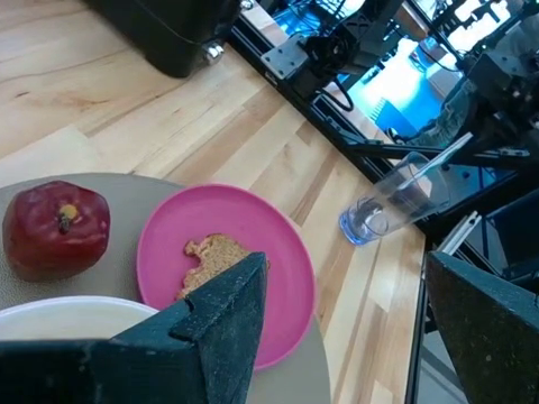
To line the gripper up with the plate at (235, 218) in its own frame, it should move 10 centimeters left and 10 centimeters down.
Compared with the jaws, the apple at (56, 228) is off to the left.
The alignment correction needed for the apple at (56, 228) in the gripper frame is 18 centimeters left and 4 centimeters down.
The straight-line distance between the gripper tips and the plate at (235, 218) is 33 centimeters.
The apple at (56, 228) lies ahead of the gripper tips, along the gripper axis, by 12 centimeters.
